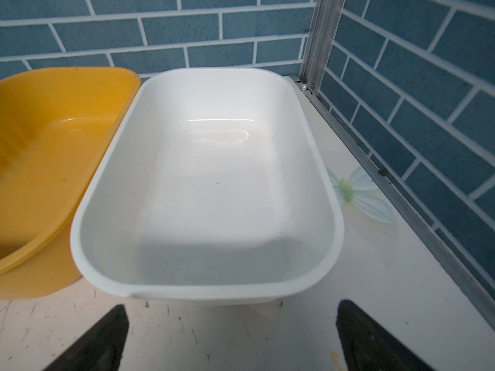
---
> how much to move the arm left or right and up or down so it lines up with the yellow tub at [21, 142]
Needs 246 mm to the left and 23 mm up to point at the yellow tub at [21, 142].
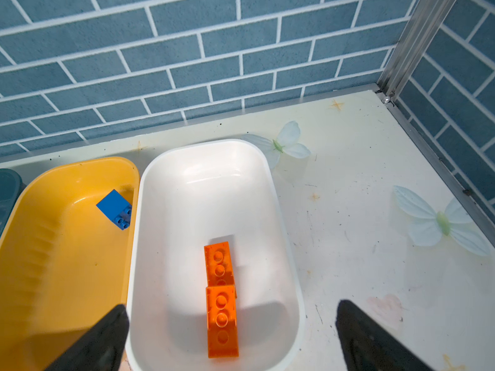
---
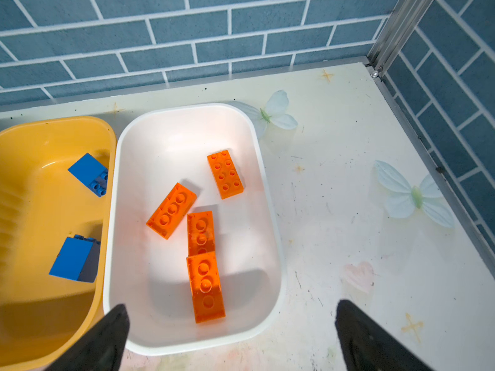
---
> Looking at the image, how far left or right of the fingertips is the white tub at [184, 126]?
Probably 58 mm to the left.
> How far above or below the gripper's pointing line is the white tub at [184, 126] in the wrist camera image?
Target offset 31 mm up.
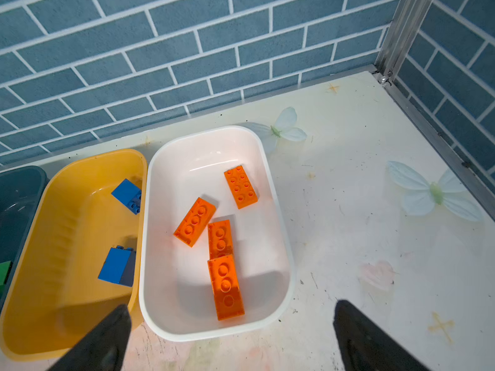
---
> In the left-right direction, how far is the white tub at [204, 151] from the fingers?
My estimate is 37 mm to the left.
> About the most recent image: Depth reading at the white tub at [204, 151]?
Roughly 344 mm from the viewpoint.
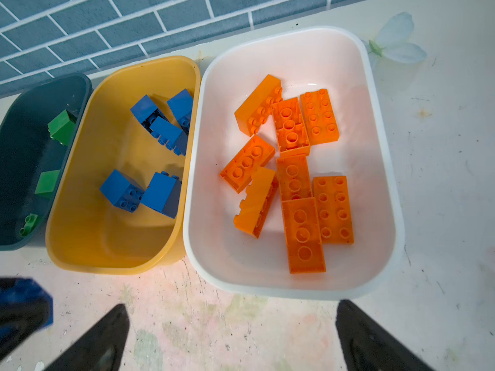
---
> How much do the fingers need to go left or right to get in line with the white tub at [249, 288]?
16 mm to the right, approximately.
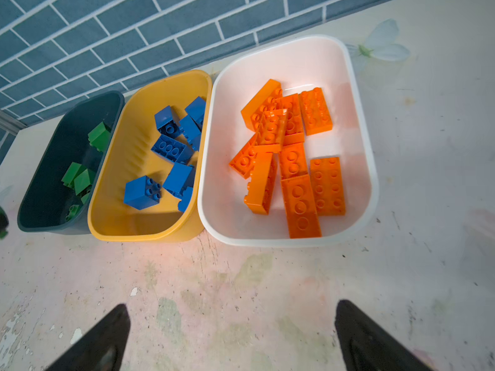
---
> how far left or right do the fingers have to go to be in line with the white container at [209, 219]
Best guess: 17 mm to the left.
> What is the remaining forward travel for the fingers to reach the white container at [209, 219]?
121 mm more.
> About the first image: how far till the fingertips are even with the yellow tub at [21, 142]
The yellow tub at [21, 142] is 192 mm ahead.
